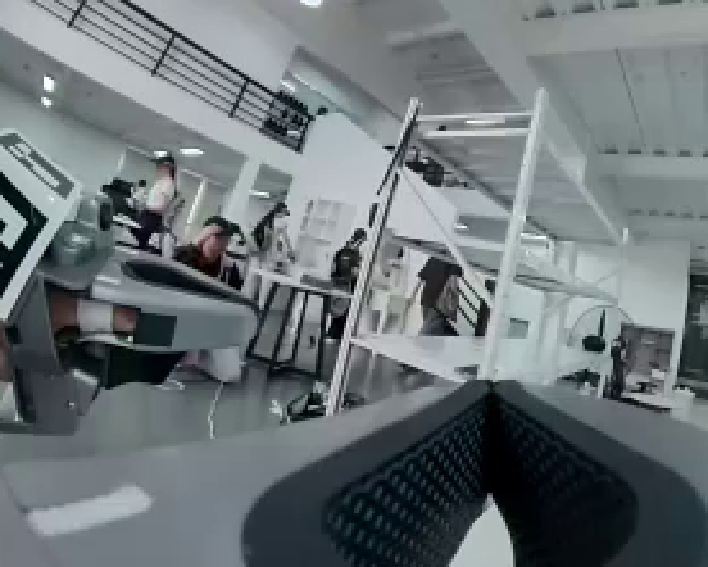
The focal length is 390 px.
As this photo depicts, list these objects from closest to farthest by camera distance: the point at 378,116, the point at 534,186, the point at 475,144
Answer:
the point at 475,144 < the point at 534,186 < the point at 378,116

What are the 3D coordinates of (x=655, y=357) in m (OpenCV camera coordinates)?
(4.183, 1.320, 4.532)

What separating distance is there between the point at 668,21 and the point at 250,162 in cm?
678.4

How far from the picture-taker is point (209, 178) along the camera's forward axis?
26.416 feet

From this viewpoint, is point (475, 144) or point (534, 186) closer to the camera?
point (475, 144)

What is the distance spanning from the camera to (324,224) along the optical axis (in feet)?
21.008

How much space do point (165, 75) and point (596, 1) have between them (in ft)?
21.030

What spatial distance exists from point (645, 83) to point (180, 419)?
337.4 centimetres

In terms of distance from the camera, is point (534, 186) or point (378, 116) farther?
point (378, 116)

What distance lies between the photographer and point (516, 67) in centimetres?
189.8

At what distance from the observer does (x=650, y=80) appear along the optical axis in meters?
1.759

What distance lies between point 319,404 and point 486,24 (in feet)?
7.754

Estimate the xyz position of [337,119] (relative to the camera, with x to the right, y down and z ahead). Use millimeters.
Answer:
(-449, -3103, 7261)

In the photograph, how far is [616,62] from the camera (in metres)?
1.751

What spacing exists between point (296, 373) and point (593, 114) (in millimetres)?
3218

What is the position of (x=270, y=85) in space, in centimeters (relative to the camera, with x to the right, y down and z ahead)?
(-170.5, -347.7, 680.1)

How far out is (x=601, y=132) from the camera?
266.8 cm

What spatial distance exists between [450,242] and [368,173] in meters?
5.755

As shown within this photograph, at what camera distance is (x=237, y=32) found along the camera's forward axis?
610.4 centimetres

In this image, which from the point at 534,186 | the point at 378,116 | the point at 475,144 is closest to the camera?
the point at 475,144

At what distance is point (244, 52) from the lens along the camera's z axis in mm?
6313

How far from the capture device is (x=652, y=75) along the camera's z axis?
1696mm
